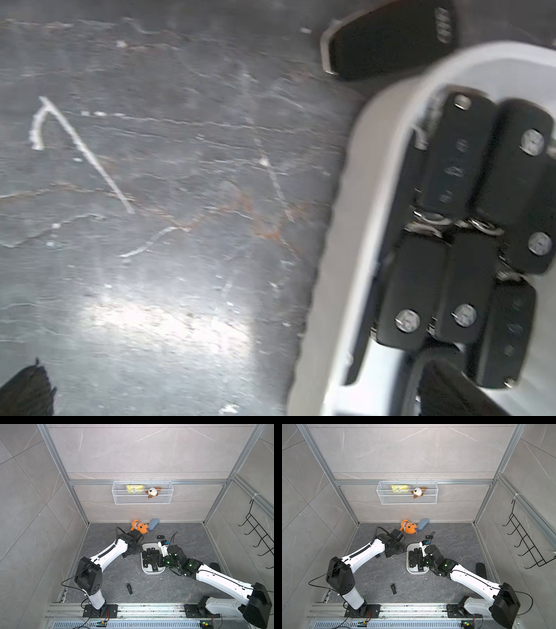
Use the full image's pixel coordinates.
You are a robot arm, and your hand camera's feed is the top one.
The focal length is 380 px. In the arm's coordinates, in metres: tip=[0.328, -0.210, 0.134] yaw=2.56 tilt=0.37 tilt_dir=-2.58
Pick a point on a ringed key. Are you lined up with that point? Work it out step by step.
Ringed key: pixel (390, 37)
Spot straight below the gripper: (200, 243)
Offset right in the image ≈ 0.094 m
Offset up in the image ≈ 0.100 m
Image right, in the arm's axes = (cos(yaw), sin(yaw)) = (cos(2.56), sin(2.56)) = (-0.836, 0.549)
Image up, in the arm's axes = (-sin(yaw), cos(yaw)) = (-0.549, -0.836)
Move = offset right × image right + offset up × image up = 0.094 × (-0.836, 0.549) + 0.100 × (-0.549, -0.836) = (-0.133, -0.032) m
New position = tip + move = (0.328, -0.210) + (-0.133, -0.032) = (0.195, -0.242) m
Length of the move = √((-0.133)² + (-0.032)²) = 0.137 m
Lined up (within 0.02 m)? 0.137 ≥ 0.02, so no
